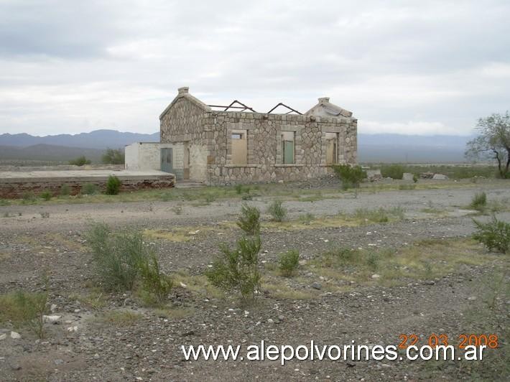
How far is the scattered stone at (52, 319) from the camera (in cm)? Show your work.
Edges: (42, 318), (60, 318)
True size ≈ 18.5 cm
Size in pixels = 60 - 42 = 18 px
Focal length ≈ 550 px
Distance from the camera = focal length · true size / size in pixels = 550 · 18.5 / 18 = 565.3 cm
